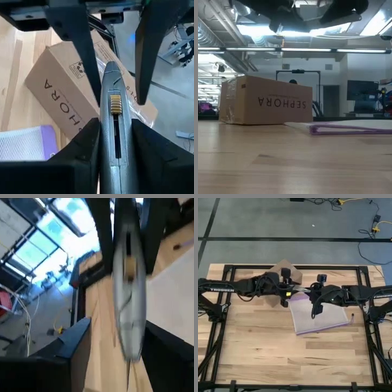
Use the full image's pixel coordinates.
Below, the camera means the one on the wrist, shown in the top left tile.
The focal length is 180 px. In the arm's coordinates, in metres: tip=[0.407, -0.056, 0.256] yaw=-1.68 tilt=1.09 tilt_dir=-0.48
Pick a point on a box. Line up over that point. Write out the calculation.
Box: at (63, 91)
Going straight down, the gripper lands at: (14, 183)
Error right in the picture: about 0.027 m
Error up in the picture: about 0.149 m
Picture right, in the arm's axes = (cos(yaw), sin(yaw)) = (cos(-1.68), sin(-1.68)) = (-0.109, -0.994)
Picture up, in the arm's axes = (-sin(yaw), cos(yaw)) = (0.994, -0.109)
Move = error right * picture right + error up * picture up = 0.027 * (-0.109, -0.994) + 0.149 * (0.994, -0.109) = (0.145, -0.043) m
New position = tip + move = (0.407, -0.056) + (0.145, -0.043) = (0.552, -0.099) m
Distance to move = sqrt(0.145^2 + (-0.043)^2) = 0.151 m
Lined up before the move (within 0.02 m)? 0.151 >= 0.02, so no
